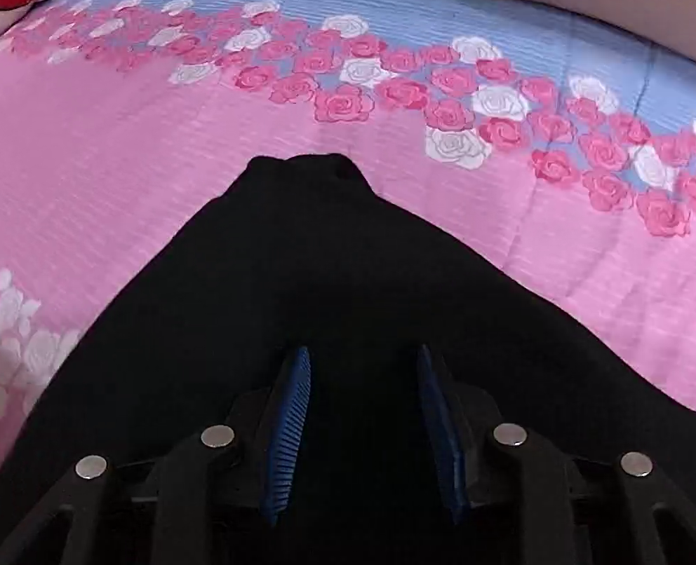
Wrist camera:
Is the separation between point (x=335, y=395) and the camera under 200 millimetres? (yes/no) Yes
Find a pink floral bedspread. Give the pixel, then the depth in millimetres. If something is missing from the image, reply n/a. (x=83, y=153), 224 millimetres
Quick sanity check: point (x=528, y=60) more than 600 millimetres out from the camera? (yes/no) No
